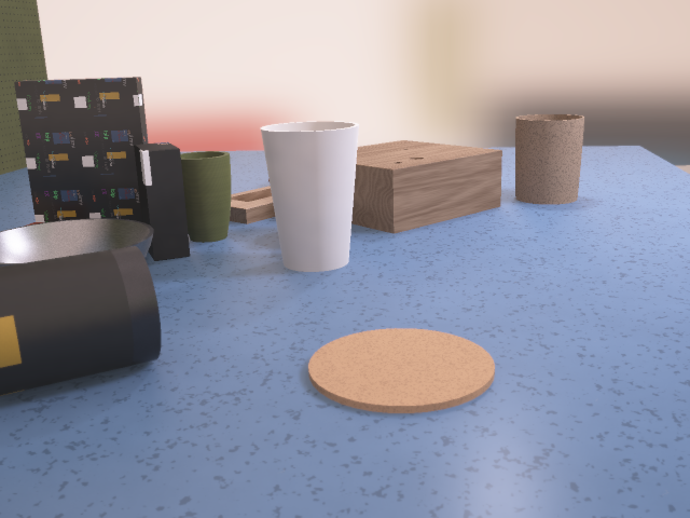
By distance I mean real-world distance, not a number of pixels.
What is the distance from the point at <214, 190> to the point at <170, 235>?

66 millimetres

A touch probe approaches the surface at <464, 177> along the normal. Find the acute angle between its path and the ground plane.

0°

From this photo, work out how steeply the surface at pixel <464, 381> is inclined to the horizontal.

0°

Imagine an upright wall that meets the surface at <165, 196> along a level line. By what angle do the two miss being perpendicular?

90°

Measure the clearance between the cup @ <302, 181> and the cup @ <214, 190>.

81 millimetres

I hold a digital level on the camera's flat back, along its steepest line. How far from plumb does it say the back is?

16°

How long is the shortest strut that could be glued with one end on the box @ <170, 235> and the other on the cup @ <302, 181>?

78 millimetres

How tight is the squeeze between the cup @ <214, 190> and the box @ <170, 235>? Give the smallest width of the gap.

5 millimetres

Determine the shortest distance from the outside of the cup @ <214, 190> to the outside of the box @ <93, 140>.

23 millimetres

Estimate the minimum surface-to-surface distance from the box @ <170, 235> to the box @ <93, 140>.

12 millimetres

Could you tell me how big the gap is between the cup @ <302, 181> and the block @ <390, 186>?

79 millimetres

